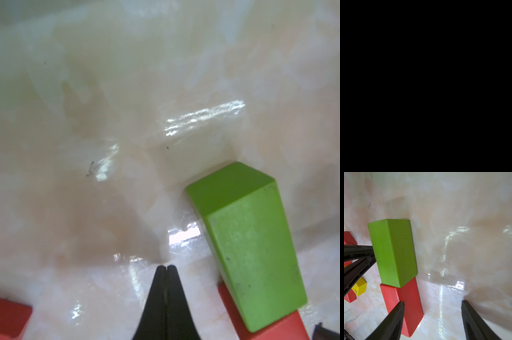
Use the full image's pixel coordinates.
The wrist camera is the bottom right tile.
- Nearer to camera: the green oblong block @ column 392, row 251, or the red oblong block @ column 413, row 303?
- The green oblong block
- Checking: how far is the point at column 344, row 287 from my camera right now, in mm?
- 97mm
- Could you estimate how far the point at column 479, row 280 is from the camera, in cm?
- 8.5cm
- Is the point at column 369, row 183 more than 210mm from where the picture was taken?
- No
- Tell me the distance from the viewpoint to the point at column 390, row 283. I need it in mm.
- 101mm
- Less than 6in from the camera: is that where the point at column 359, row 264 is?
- Yes
